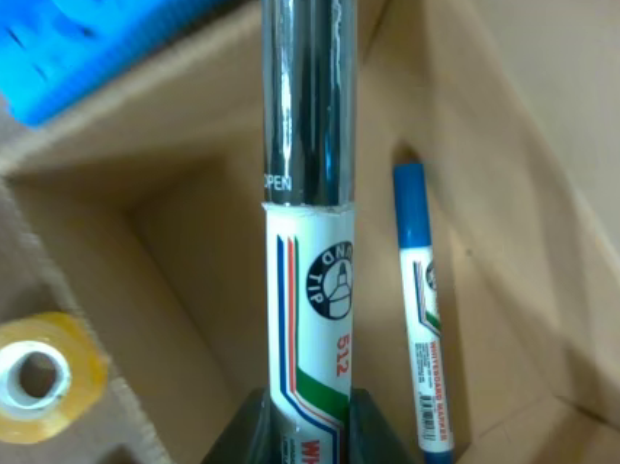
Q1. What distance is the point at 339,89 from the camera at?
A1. 71 millimeters

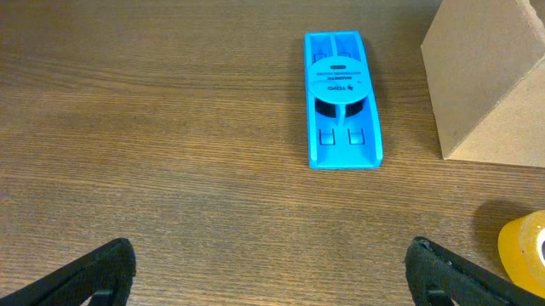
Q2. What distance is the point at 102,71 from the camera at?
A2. 290 millimeters

